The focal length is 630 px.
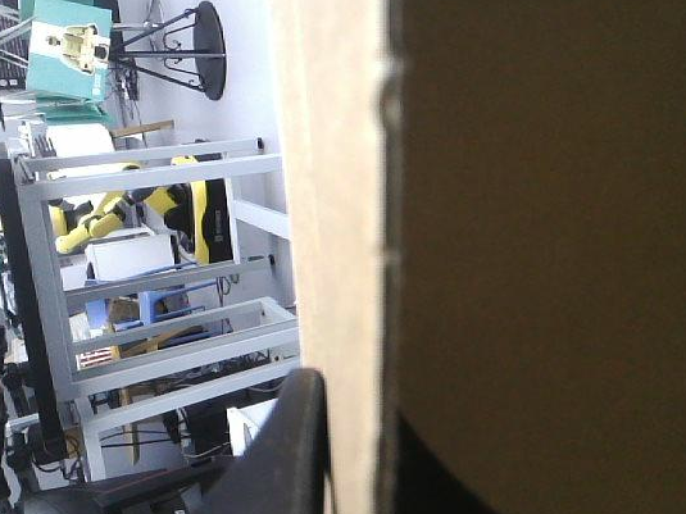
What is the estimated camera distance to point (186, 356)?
1935 millimetres

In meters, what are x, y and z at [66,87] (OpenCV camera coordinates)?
(-1.502, -0.920, 3.418)

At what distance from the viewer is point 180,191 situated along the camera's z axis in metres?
3.082

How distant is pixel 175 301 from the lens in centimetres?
341.3

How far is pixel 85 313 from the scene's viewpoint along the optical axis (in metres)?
3.423

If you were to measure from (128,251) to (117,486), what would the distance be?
180.4 cm

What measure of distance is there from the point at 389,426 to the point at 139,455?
112.99 inches

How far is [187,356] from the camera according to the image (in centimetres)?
193.8

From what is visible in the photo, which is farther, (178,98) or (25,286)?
(178,98)

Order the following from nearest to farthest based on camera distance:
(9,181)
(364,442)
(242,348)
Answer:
(364,442) < (9,181) < (242,348)

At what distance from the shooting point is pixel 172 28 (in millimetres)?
3270

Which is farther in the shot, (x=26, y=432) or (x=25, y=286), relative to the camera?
(x=26, y=432)

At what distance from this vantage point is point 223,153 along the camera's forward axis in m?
2.606

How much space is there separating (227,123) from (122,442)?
4.791 feet

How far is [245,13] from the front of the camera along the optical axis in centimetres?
246.8

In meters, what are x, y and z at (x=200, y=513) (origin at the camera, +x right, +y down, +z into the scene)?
(-0.016, 0.029, 0.071)

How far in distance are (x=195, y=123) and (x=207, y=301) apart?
941mm

